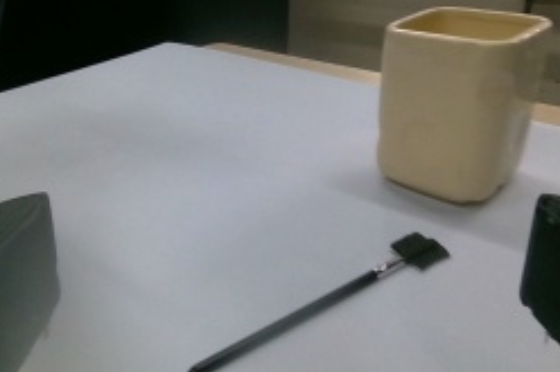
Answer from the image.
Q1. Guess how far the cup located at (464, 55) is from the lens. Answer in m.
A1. approx. 0.276 meters

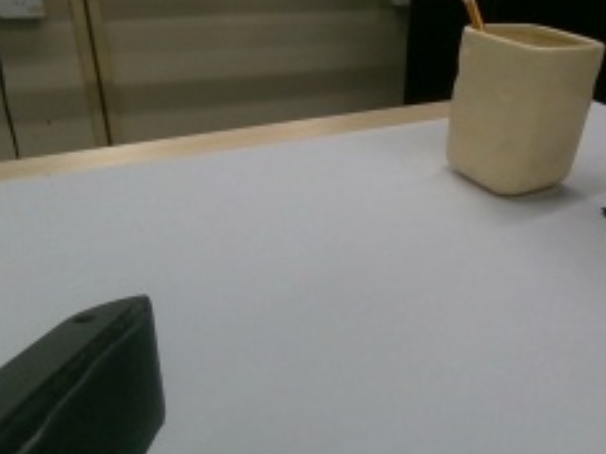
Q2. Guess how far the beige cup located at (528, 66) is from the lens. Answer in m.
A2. approx. 0.378 meters

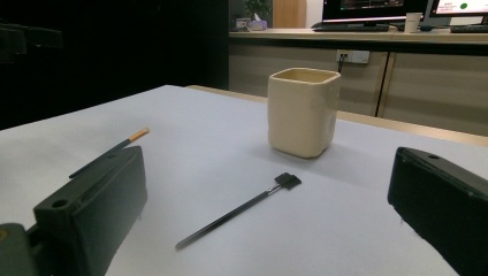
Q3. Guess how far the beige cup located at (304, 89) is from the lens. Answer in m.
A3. approx. 0.307 meters

